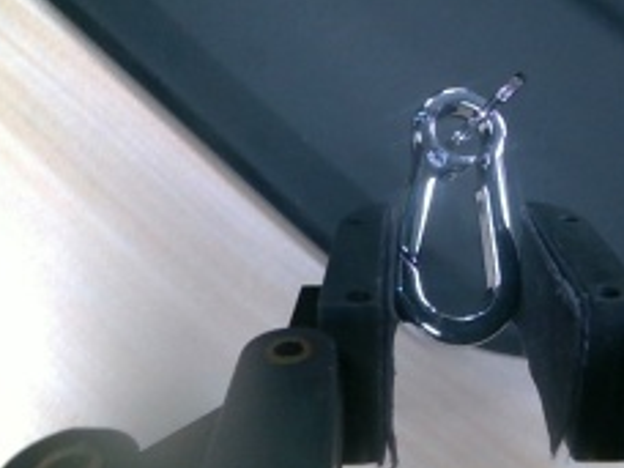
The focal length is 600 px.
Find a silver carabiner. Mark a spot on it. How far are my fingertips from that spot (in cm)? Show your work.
Where the fingertips would meet: pixel (451, 253), depth ≈ 11.2 cm
Silver carabiner: pixel (447, 157), depth ≈ 10.5 cm
Ahead = object depth - fingertip depth = 10.5 - 11.2 = -0.7 cm
Right of the fingertips ≈ -0.1 cm
Down from the fingertips ≈ -1.7 cm
Straight-line distance = √(ahead² + right² + down²) = √((-0.7)² + (-0.1)² + (-1.7)²) = 1.8 cm
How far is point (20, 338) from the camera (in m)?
0.18
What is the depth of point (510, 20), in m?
0.19
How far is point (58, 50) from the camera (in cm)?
18.6
